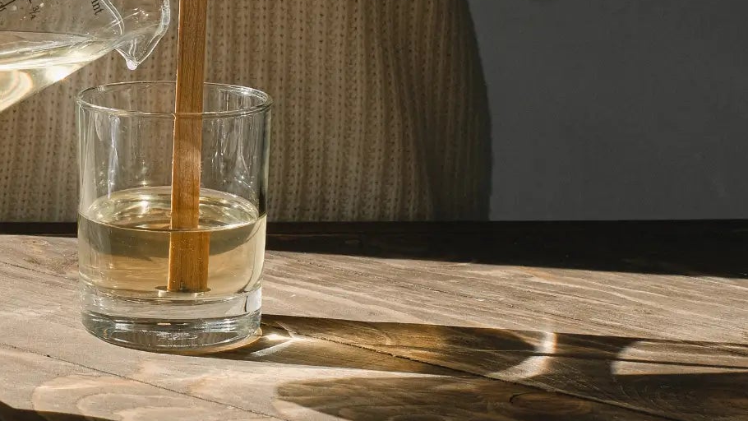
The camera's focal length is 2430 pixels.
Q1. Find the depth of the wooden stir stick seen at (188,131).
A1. The camera is 88.2 centimeters from the wooden stir stick seen at (188,131).

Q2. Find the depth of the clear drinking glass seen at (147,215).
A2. The camera is 89.6 centimeters from the clear drinking glass seen at (147,215).

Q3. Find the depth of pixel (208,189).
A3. The camera is 90.0 centimeters from pixel (208,189).

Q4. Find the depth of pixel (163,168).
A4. The camera is 90.0 centimeters from pixel (163,168).

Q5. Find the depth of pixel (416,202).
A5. The camera is 119.8 centimeters from pixel (416,202).

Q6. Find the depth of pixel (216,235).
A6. The camera is 87.9 centimeters from pixel (216,235).

